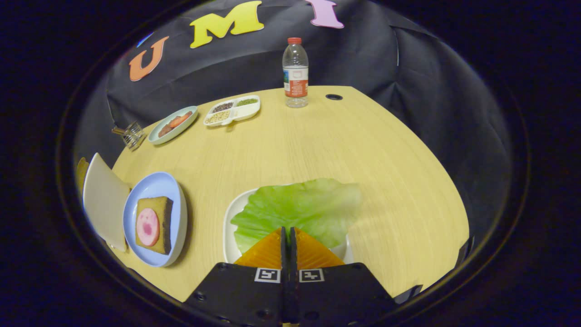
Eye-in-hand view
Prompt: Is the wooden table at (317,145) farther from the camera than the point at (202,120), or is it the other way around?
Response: The point at (202,120)

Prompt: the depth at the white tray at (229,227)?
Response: 15.8cm

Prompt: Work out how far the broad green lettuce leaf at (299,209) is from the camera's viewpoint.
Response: 16.7cm

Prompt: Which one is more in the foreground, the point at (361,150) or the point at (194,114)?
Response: The point at (361,150)

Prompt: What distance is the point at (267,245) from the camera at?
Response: 10.2cm

